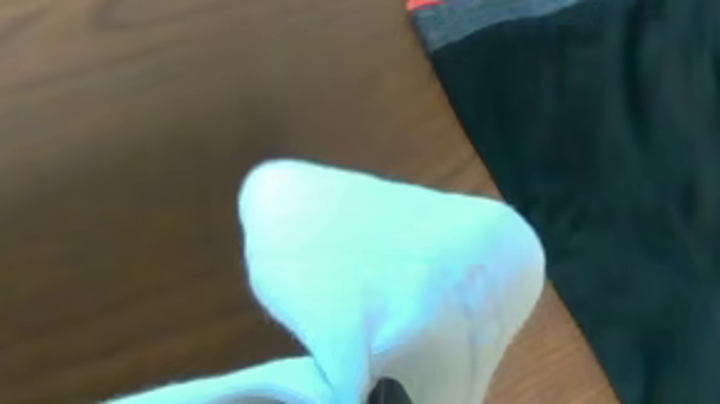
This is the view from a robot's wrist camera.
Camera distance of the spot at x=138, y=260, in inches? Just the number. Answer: 20.9
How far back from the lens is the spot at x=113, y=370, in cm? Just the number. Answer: 50.7
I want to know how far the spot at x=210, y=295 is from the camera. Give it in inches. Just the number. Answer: 20.6
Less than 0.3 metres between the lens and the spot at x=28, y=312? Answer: no
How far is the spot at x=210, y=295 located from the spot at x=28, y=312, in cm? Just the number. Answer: 11.7
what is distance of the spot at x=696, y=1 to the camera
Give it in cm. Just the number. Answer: 56.0
